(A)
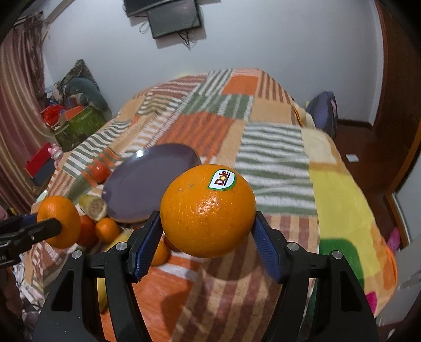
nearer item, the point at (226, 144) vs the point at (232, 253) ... the point at (232, 253)
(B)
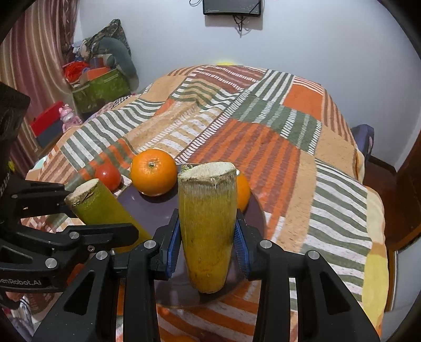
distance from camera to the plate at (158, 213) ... 0.20 m
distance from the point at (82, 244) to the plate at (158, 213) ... 0.13 m
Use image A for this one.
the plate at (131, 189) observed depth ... 0.27 m
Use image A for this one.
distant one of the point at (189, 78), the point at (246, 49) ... the point at (246, 49)
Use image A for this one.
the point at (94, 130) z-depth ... 1.32 m
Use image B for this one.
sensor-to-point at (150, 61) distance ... 1.13 m
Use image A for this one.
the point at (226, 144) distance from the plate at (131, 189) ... 0.19 m
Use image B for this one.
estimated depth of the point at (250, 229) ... 0.09 m
